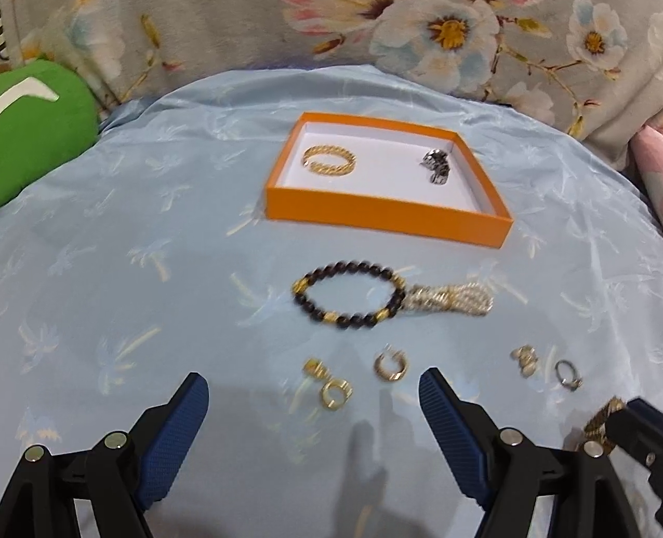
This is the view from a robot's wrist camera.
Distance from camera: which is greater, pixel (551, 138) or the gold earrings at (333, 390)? Looks like pixel (551, 138).
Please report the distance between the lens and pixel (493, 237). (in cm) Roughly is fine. Close to 25 cm.
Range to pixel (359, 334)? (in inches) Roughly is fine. It's 7 in away.
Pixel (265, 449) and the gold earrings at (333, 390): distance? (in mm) About 46 mm apart.
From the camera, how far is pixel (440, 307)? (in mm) Pixel (440, 307) sits about 199 mm away.
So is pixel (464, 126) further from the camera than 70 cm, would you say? Nope
